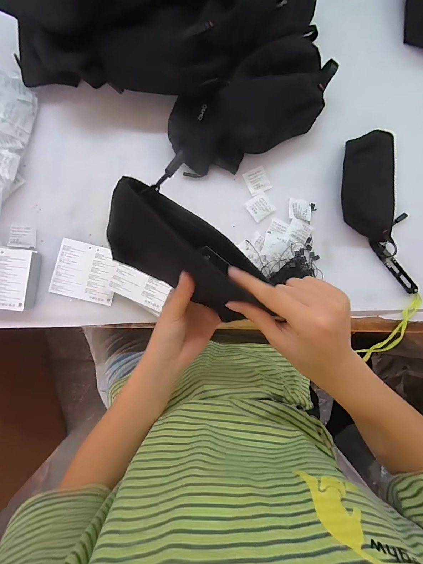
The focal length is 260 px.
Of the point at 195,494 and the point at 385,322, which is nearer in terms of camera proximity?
the point at 195,494

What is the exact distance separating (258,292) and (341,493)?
0.608 feet

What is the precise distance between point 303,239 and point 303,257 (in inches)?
1.23

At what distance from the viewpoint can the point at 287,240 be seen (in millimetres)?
429

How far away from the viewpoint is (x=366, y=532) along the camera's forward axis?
191 mm

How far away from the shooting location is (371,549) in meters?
0.180

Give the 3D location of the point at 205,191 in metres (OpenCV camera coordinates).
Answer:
(-0.010, -0.154, 0.441)

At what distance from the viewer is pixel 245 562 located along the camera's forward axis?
0.584 ft

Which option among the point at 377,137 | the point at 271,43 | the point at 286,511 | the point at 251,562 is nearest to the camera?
the point at 251,562

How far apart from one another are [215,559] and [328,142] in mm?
550

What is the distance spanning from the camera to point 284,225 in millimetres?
441

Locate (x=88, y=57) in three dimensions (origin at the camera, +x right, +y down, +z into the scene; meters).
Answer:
(-0.173, -0.317, 0.364)

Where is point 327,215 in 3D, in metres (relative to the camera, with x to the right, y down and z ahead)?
(0.202, -0.115, 0.450)

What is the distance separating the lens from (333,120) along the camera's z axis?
45.9cm

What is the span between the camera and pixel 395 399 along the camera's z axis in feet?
0.947

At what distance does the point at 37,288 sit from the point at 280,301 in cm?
38.8

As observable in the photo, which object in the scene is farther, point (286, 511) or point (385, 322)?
point (385, 322)

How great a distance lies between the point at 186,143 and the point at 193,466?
17.47 inches

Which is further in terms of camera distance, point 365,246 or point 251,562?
point 365,246

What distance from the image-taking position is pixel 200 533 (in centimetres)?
19.4

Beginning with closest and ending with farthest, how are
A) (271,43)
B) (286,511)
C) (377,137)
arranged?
(286,511)
(271,43)
(377,137)

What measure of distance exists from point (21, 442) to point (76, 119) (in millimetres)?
1280

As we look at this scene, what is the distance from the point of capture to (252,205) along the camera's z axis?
17.43 inches
